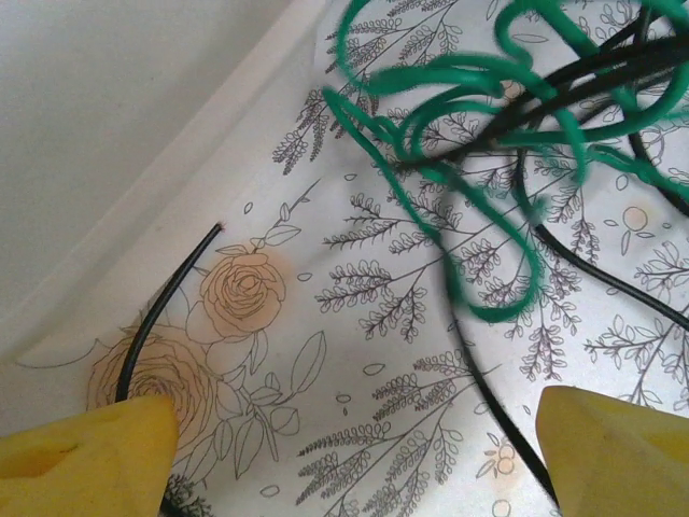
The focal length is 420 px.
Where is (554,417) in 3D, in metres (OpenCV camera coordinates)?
(0.042, 0.032, 0.084)

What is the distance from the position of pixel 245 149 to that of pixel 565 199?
0.371 feet

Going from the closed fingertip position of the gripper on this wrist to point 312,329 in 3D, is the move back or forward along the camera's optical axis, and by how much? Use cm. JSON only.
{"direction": "forward", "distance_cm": 4.1}

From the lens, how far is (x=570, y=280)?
142mm

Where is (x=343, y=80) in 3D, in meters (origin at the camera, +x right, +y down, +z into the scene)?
(-0.002, -0.064, 0.150)

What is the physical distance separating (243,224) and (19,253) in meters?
0.070

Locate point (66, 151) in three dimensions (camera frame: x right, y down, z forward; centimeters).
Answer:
(-9.3, -3.6, 13.7)

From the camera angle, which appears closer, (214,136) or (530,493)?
(214,136)

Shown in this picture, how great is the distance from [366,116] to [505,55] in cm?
5.9

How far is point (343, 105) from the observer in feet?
0.488

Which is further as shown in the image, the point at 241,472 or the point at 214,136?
the point at 241,472

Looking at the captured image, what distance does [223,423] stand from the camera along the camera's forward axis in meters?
0.128

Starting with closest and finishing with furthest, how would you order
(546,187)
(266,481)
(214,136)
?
1. (214,136)
2. (266,481)
3. (546,187)

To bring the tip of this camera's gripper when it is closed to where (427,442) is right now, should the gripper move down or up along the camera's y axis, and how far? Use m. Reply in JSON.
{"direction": "down", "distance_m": 0.023}

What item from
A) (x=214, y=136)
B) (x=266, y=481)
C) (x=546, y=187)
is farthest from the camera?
(x=546, y=187)

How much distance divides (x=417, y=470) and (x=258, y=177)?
0.351ft

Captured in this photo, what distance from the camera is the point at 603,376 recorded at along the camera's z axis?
13.7 centimetres

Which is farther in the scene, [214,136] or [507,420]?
[507,420]

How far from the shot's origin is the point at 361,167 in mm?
145

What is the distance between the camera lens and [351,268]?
138 millimetres

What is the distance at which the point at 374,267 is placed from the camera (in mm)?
139

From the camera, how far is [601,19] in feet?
0.530

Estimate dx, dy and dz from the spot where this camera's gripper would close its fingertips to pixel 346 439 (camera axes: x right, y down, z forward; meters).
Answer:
(-0.002, 0.021, 0.035)

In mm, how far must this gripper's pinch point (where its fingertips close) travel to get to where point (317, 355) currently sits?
41

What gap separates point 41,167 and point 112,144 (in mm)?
23

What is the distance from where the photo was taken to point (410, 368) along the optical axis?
13.4 cm

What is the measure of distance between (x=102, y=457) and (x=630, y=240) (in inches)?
6.47
